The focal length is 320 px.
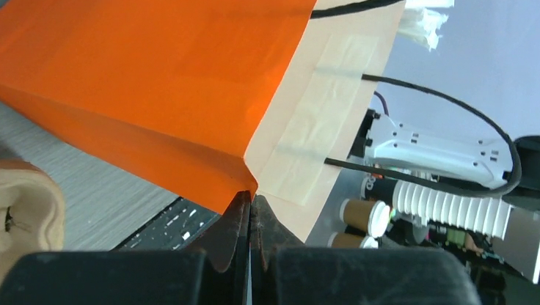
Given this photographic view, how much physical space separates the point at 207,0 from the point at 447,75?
70.5cm

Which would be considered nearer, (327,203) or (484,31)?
(484,31)

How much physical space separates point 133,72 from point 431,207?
82.0cm

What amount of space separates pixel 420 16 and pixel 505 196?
0.27m

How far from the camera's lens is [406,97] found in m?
0.80

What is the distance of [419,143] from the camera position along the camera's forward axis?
0.49 metres

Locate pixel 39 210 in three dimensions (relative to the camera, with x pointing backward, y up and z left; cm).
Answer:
(-24.5, -4.7, 18.7)

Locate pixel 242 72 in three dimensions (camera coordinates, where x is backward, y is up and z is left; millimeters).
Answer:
(-133, 33, 12)

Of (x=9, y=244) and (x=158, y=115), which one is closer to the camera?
(x=158, y=115)

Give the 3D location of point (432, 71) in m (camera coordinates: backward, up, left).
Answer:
(-0.727, 0.181, -0.363)

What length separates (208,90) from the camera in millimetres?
134

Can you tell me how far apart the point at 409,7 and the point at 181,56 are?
1.345 feet

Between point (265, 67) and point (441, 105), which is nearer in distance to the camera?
point (265, 67)

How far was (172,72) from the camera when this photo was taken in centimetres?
14.4

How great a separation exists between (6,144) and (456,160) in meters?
0.55

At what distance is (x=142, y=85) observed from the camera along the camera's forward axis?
14.7 centimetres

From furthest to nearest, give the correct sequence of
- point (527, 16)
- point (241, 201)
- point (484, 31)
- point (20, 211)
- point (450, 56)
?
point (450, 56) → point (484, 31) → point (527, 16) → point (20, 211) → point (241, 201)

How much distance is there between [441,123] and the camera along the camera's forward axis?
0.78 m

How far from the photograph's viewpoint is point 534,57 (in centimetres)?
60.8

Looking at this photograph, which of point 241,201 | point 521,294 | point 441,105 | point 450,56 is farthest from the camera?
point 521,294

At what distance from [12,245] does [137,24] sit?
0.749 ft

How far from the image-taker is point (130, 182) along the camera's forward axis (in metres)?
0.37

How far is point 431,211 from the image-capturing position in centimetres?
80.3
